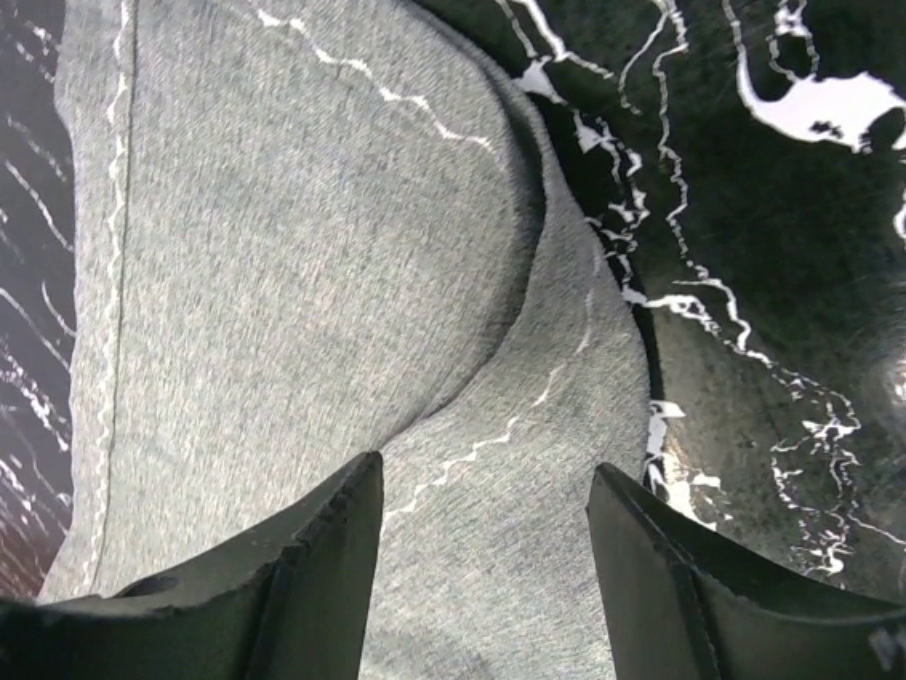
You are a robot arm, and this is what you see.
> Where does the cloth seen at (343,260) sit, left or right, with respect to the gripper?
Left
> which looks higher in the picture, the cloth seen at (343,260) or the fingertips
The cloth seen at (343,260)
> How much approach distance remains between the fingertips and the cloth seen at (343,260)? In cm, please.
9.1 centimeters
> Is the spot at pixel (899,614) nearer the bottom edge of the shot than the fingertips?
Yes
